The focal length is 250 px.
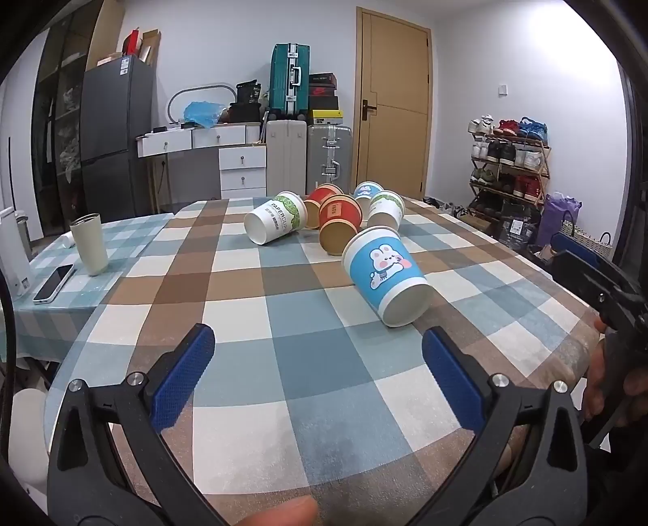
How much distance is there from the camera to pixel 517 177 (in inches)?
51.73

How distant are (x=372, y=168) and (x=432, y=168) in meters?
0.79

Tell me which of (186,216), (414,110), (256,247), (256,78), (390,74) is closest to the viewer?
(256,247)

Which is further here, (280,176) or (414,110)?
(414,110)

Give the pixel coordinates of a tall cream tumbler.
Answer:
[90, 245]

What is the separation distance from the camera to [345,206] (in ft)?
1.20

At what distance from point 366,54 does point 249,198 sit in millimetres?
2365

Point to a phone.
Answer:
[54, 283]

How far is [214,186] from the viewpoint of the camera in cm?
202.2

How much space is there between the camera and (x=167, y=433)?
0.11 m

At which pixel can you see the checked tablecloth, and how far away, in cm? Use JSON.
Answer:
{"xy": [308, 356], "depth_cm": 18.7}

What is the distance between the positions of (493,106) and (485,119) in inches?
14.39

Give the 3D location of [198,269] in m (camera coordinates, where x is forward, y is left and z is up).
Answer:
(0.301, 0.158, -0.020)

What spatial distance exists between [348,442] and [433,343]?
86 millimetres

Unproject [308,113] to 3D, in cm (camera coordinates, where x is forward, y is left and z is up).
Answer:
(173.7, 7.9, 111.0)

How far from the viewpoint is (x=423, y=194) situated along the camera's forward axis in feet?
8.92

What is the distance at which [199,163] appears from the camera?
1.90 m

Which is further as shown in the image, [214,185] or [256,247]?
[214,185]

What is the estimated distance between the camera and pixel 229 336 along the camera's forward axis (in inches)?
7.91

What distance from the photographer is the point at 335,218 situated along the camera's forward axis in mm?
337
